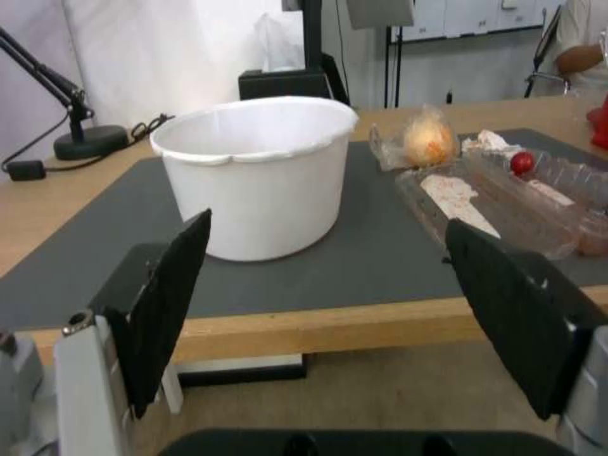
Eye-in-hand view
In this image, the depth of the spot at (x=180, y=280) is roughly one hundred one millimetres.
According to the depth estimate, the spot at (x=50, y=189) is five hundred fifteen millimetres from the camera.
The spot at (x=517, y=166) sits four hundred five millimetres from the camera.
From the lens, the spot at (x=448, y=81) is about two thousand eight hundred fifty-nine millimetres away.
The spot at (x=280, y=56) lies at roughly seven hundred fourteen millimetres from the camera.
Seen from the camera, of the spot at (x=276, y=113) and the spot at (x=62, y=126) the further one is the spot at (x=62, y=126).
